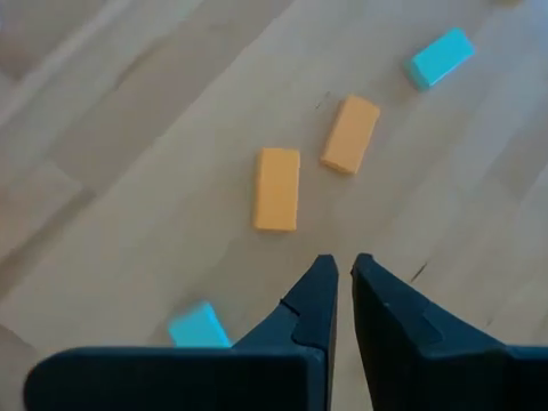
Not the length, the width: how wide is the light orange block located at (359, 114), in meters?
I'd say 0.034 meters.
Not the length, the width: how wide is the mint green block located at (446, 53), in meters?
I'd say 0.030 meters.
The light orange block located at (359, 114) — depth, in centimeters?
About 31.7 centimeters.
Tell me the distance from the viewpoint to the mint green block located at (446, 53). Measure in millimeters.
Roughly 343 millimeters.
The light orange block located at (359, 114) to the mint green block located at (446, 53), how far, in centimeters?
I get 11.1 centimeters.
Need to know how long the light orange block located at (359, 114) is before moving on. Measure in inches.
Around 2.6 inches long.
